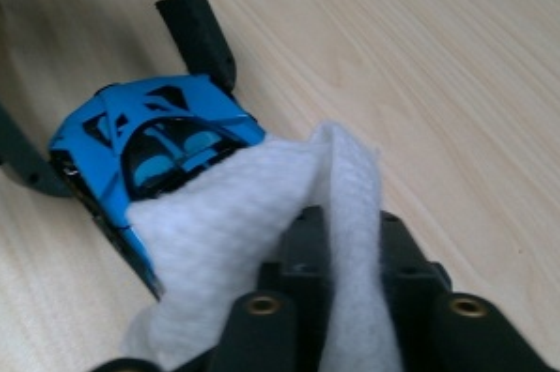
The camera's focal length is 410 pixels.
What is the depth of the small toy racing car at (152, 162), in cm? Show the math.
True size ≈ 6.6 cm
Edges: (98, 223), (219, 89)
Size in pixels = √((219 − 98)² + (223 − 89)²) = 181 px
Depth = focal length × true size ÷ size in pixels = 410 × 6.6 ÷ 181 = 15.0 cm
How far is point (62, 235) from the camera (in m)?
0.142
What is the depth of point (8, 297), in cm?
12.9
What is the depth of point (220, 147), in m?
0.145
